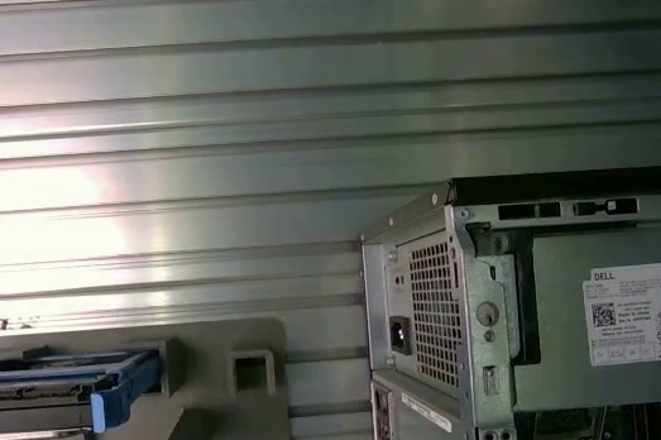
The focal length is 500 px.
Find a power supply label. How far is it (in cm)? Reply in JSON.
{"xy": [623, 296], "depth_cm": 21.8}
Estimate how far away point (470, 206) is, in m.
0.21
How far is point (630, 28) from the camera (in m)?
0.39
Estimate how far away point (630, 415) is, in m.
0.36
